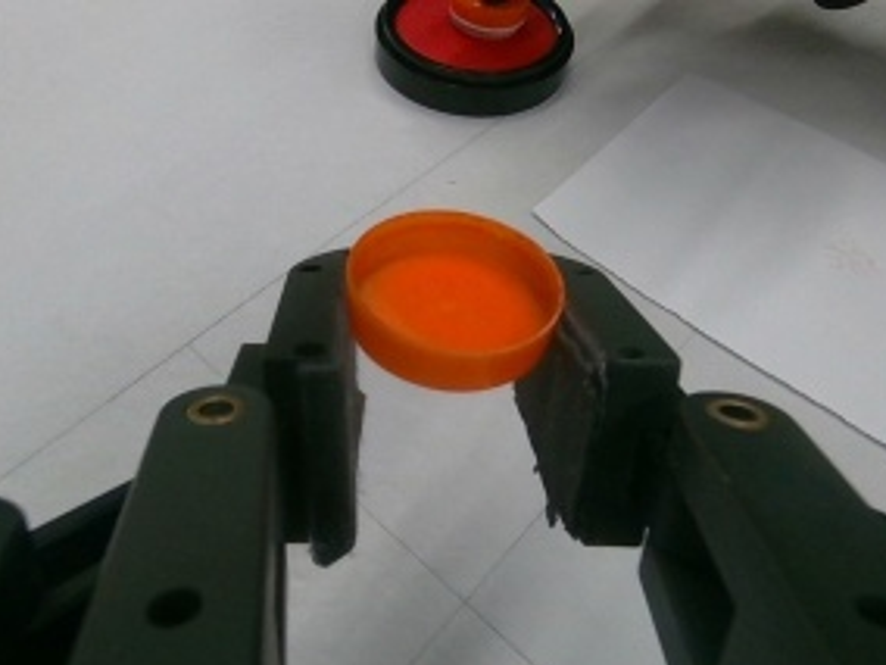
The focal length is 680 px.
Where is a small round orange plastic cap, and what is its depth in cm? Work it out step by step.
Pixel: (453, 295)
Opposite edges: (350, 301), (566, 301)
Apparent span = 566 - 350 = 216 px
Physical span: about 3.2 cm
Depth = focal length * physical span / apparent span = 680 * 3.2 / 216 = 10.1 cm
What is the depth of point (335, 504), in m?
0.086
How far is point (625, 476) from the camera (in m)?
0.088
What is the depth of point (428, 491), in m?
0.151
